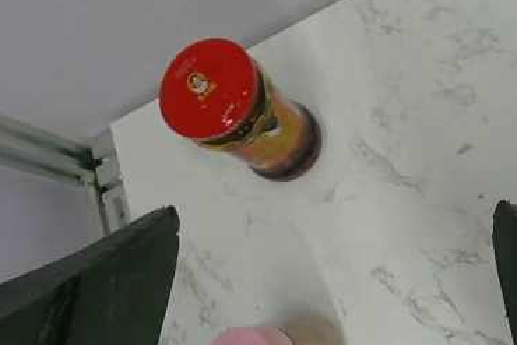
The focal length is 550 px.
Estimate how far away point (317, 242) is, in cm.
42.8
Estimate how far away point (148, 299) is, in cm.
12.6
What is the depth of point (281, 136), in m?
0.380
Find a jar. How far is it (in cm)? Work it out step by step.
Position in the image: (218, 99)
Edge pixels: (221, 151), (265, 73)
Apparent span = √((265 - 221)² + (151 - 73)²) = 90 px
Actual span ≈ 5.6 cm
Depth = focal length · actual span / apparent span = 550 · 5.6 / 90 = 34.2 cm
